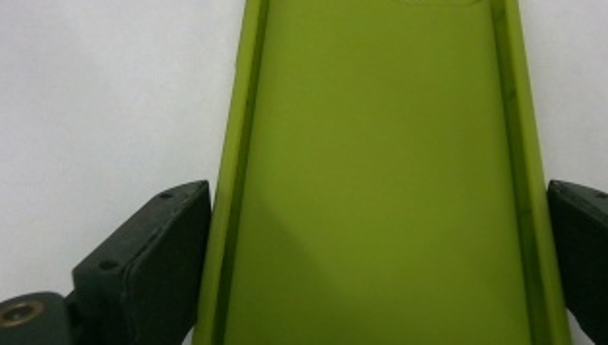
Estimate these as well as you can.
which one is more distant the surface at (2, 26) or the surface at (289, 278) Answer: Looks like the surface at (2, 26).
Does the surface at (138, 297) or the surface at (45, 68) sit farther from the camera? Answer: It would be the surface at (45, 68).
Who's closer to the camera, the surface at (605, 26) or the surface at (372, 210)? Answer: Going with the surface at (372, 210).
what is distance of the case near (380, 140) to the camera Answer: Looks like 9.3 cm.
